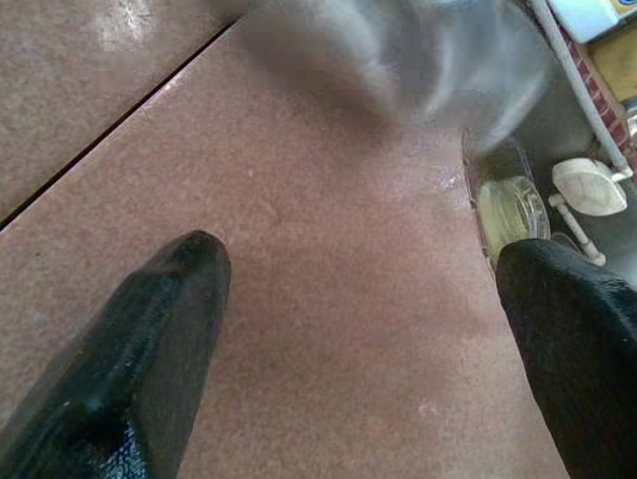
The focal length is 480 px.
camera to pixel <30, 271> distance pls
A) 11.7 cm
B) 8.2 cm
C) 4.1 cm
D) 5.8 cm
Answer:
B) 8.2 cm
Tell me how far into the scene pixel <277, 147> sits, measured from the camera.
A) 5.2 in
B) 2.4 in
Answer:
A) 5.2 in
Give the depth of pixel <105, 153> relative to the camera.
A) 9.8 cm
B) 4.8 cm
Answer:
A) 9.8 cm
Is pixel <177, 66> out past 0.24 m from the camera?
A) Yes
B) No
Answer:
B) No
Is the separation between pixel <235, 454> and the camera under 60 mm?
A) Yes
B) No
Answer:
B) No
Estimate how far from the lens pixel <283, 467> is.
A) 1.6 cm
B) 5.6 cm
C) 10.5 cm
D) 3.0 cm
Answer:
C) 10.5 cm
